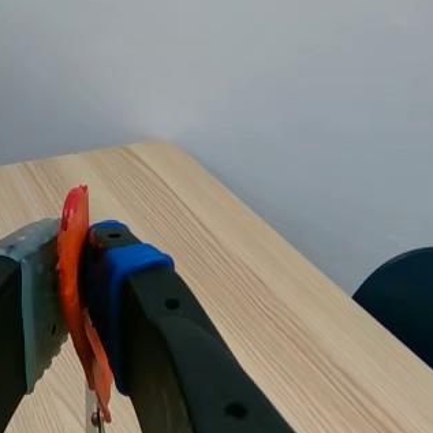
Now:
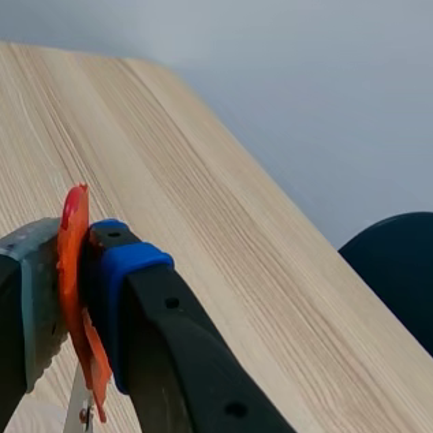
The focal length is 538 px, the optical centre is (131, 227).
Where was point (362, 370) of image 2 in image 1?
[384, 416]
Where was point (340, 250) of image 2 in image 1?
[353, 296]
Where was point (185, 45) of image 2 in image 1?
[179, 121]
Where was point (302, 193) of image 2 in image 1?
[321, 224]
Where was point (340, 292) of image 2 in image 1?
[357, 340]
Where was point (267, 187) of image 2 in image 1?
[276, 246]
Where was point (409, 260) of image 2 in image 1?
[416, 294]
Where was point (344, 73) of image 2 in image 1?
[331, 113]
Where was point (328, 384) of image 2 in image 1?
out of view
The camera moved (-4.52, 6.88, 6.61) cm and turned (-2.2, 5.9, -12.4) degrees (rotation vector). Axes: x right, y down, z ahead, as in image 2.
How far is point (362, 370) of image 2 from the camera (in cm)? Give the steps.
Same point in image 1: (384, 416)
Lens distortion: small
Without the rotation = (384, 416) rotated by (2.2, -5.9, 12.4) degrees = (276, 428)
Parallax in x = 276 - 362 = -86 px
Pixels from centre = 276 - 131 = 145 px
Depth = (focal length * move right - pixels from centre * move ahead) / parallax = (538 * (-4.52) - 145 * 6.61) / (-86) = (-2431.76 - 958.45) / (-86) = -3390.21 / (-86) = 39.4 cm
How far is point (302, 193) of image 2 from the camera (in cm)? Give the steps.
Same point in image 1: (321, 224)
Lens distortion: small
Without the rotation = (321, 224) rotated by (2.2, -5.9, 12.4) degrees = (260, 238)
Parallax in y = 238 - 193 = 45 px
Pixels from centre = 238 - 227 = 11 px
Depth = (focal length * move down - pixels from centre * move ahead) / parallax = (538 * 6.88 - 11 * 6.61) / 45 = (3701.44 - 72.71) / 45 = 3628.73 / 45 = 80.6 cm
